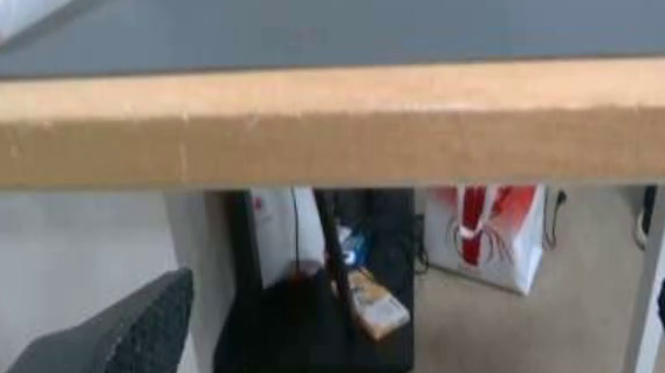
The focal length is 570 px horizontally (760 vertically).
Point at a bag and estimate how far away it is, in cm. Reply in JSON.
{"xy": [480, 227], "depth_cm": 136.1}
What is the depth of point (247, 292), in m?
1.155
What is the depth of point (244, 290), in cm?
115.3
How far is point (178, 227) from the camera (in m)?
1.005
